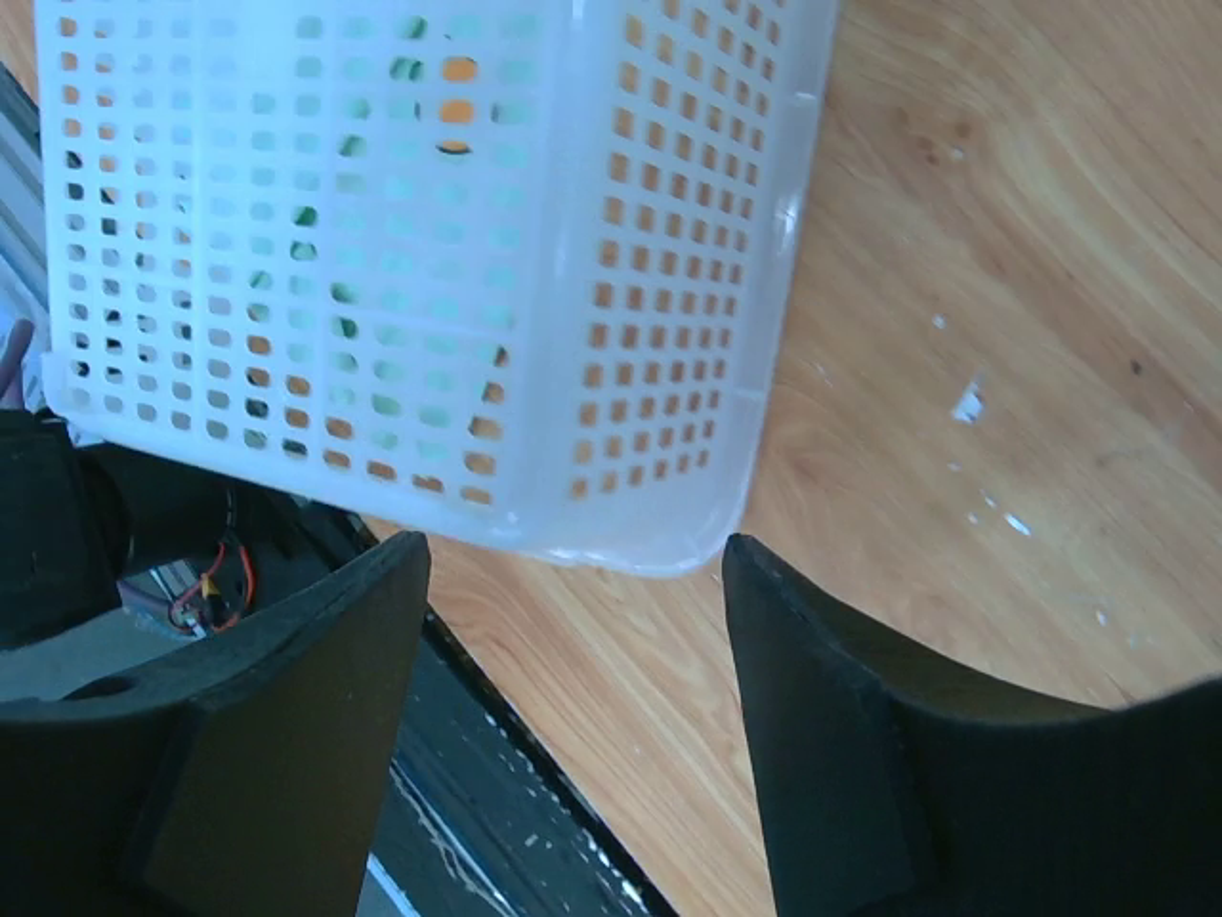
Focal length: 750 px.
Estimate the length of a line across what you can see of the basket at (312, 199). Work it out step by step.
True size ≈ 24.0 cm
Opposite edges: (50, 287), (787, 287)
Apparent size = 787 - 50 = 737 px
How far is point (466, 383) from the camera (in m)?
0.188
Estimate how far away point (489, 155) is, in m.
0.174
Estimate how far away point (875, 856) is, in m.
0.069
